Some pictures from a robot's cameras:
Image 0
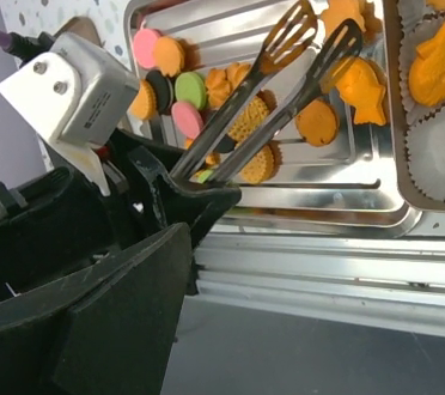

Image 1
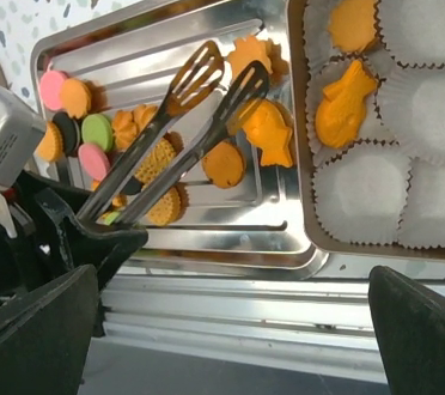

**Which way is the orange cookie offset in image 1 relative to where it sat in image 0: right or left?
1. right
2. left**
2

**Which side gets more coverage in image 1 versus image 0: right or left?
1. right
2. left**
1

